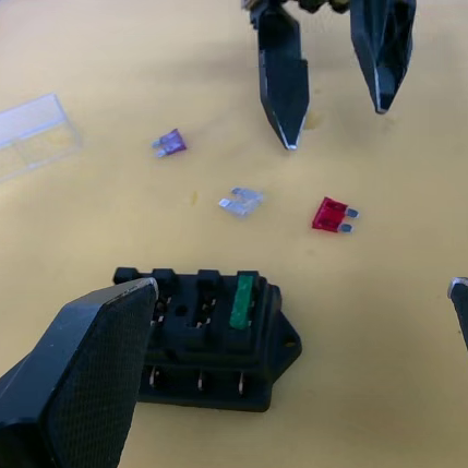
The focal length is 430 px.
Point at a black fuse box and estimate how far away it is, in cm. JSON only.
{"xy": [223, 340], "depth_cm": 14.2}
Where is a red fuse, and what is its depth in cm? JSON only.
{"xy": [332, 213], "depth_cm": 21.3}
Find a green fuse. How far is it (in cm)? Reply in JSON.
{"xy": [242, 300], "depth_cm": 14.3}
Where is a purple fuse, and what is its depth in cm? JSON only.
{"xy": [171, 144], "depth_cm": 26.2}
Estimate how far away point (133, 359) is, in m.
0.087
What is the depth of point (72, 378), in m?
0.062
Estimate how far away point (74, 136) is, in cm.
28.4
